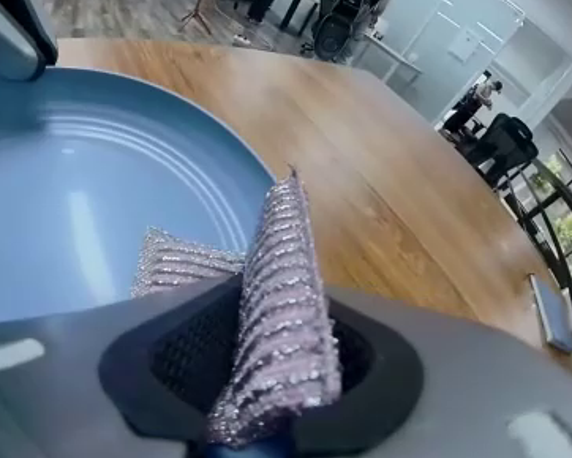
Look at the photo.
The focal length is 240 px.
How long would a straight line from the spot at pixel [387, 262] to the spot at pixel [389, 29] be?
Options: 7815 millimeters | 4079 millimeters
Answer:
4079 millimeters
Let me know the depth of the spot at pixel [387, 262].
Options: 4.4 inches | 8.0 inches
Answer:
8.0 inches
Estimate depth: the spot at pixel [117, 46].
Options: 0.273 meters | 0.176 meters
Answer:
0.176 meters
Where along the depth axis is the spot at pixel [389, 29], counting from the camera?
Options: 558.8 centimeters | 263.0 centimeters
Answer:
263.0 centimeters
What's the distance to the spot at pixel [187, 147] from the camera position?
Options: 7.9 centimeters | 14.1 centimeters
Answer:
14.1 centimeters
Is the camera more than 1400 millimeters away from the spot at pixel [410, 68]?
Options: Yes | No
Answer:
Yes
